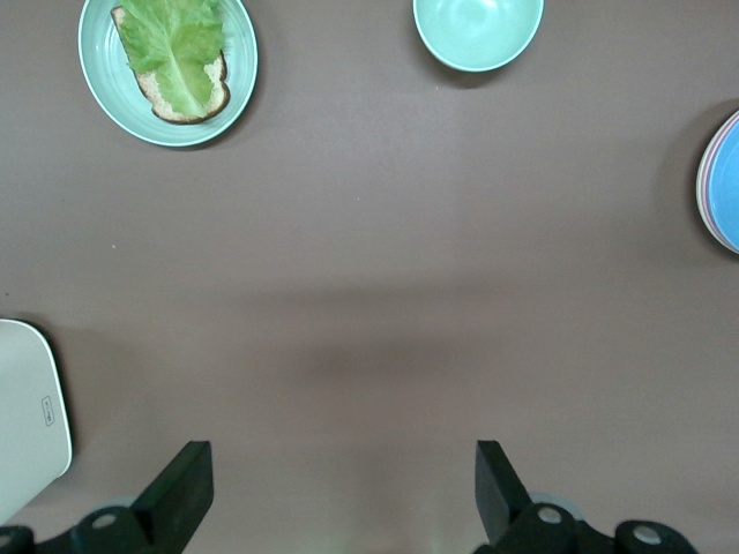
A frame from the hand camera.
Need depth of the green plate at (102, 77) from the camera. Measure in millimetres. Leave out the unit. 511
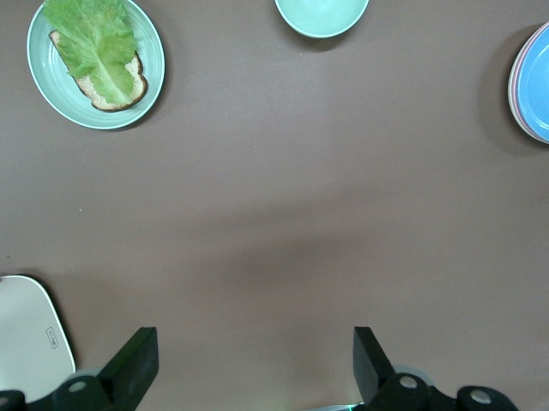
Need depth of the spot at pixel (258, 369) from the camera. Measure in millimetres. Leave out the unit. 634
